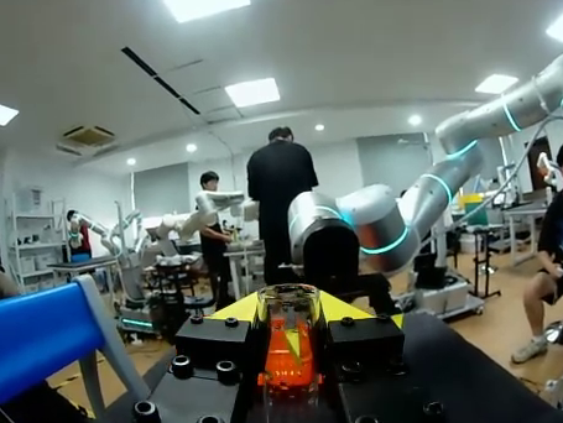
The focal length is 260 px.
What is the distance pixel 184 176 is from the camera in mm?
5487

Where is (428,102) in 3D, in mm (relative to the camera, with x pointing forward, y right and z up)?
(3482, 2370, 1735)

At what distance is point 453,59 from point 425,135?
10.336 feet

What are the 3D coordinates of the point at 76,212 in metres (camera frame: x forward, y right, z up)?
(2.058, -2.071, -0.042)

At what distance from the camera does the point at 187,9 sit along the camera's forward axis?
135.9 centimetres

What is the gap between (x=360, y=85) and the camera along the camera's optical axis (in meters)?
3.086

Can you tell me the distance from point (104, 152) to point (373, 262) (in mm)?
4766

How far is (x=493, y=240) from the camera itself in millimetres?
3387

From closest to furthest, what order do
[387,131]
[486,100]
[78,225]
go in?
[78,225]
[486,100]
[387,131]

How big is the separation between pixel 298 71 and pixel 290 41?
570 mm

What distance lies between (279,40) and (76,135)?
126.51 inches

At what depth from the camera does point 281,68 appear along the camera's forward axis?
2526 millimetres

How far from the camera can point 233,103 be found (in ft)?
10.492

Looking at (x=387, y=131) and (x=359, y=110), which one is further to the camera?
(x=387, y=131)

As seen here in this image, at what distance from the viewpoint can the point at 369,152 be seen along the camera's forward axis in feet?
16.977

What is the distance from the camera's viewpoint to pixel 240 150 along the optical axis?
5.229 meters

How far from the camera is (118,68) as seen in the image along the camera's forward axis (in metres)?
1.882

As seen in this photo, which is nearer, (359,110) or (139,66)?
(139,66)

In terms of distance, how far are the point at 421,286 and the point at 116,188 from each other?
6148 mm

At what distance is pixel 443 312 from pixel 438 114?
12.140ft

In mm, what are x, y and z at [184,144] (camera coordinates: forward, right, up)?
(4284, -1698, 1163)

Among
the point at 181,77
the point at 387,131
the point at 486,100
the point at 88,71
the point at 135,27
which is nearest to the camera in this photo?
the point at 135,27

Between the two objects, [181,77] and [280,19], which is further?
[181,77]
